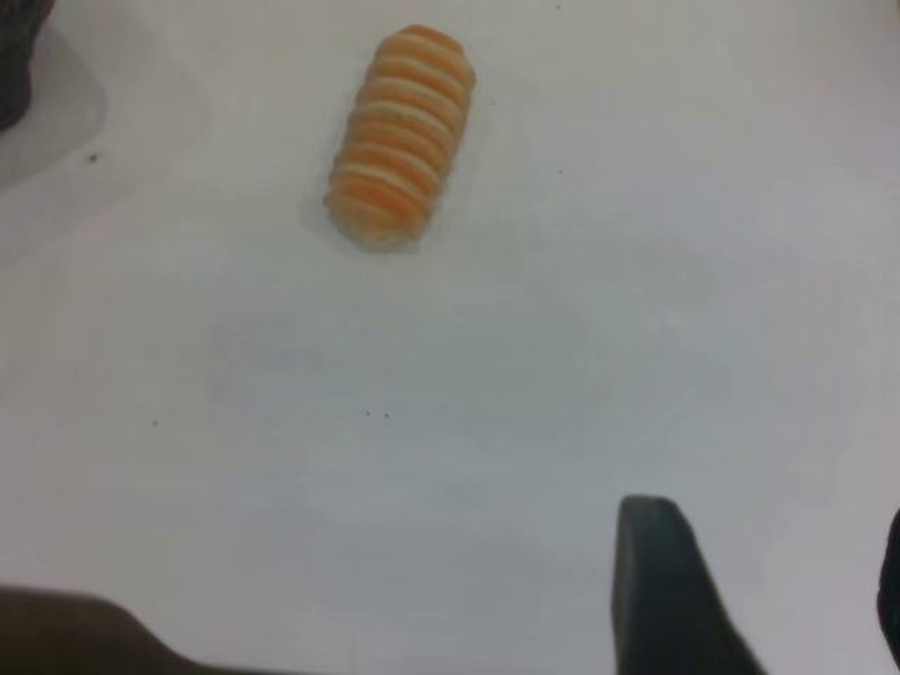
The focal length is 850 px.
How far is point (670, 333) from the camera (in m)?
0.474
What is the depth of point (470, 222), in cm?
49.7
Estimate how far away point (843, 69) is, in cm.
57.2
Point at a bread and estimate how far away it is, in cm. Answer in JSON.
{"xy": [408, 120], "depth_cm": 47.0}
